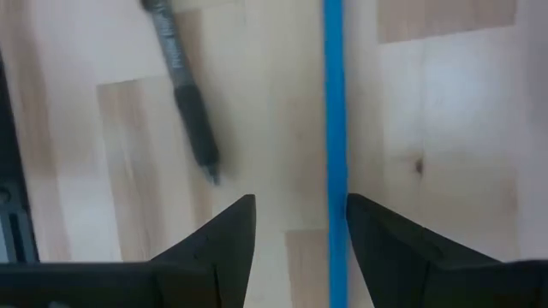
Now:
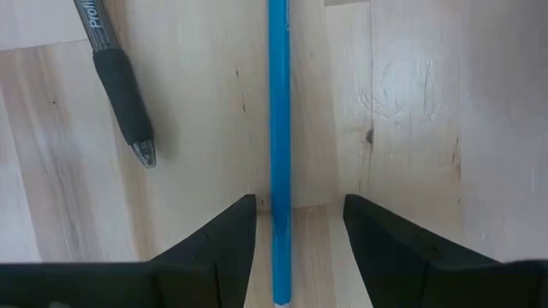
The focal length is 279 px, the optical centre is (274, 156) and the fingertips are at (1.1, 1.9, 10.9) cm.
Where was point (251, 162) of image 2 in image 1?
[309, 184]
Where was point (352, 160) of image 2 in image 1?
[401, 185]
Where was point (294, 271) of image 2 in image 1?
[350, 285]
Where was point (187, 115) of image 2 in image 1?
[251, 142]
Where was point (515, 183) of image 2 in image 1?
out of view
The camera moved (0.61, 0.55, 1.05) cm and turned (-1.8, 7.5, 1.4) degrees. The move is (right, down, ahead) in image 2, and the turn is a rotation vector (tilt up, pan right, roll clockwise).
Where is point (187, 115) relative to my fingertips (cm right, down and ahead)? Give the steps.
Match in image 1: (251, 142)
Lens distortion: small
Without the rotation = (251, 142) rotated by (1.8, -7.5, -1.4) degrees = (213, 134)
Disparity in x = 213 - 187 = 26 px
Pixels from centre = 213 - 274 = -61 px
Depth = (focal length · move right - pixels from centre · move ahead) / disparity = (279 · 0.61 - (-61) · 1.05) / 26 = (170.19 - (-64.05)) / 26 = 234.24 / 26 = 9.0 cm
Right of the camera = (x - centre x) · depth / focal length = (187 - 274) · 9.0 / 279 = -2.8 cm
Down from the camera = (y - centre y) · depth / focal length = (115 - 156) · 9.0 / 279 = -1.3 cm
Offset = (right, down, depth) - fingertips = (-2.8, -1.3, 9.0) - (1.1, 1.9, 10.9) = (-3.9, -3.2, -1.9) cm
Between the fingers? no
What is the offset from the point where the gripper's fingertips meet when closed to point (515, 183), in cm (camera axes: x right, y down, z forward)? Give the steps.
Match in image 1: out of view, so can't triangulate
Estimated depth ≈ 9.3 cm
Right of the camera = (x - centre x) · depth / focal length = (515 - 274) · 9.3 / 279 = 8.0 cm
Down from the camera = (y - centre y) · depth / focal length = (183 - 156) · 9.3 / 279 = 0.9 cm
Offset = (right, down, depth) - fingertips = (8.0, 0.9, 9.3) - (1.1, 1.9, 10.9) = (6.9, -1.0, -1.6) cm
Between the fingers? no
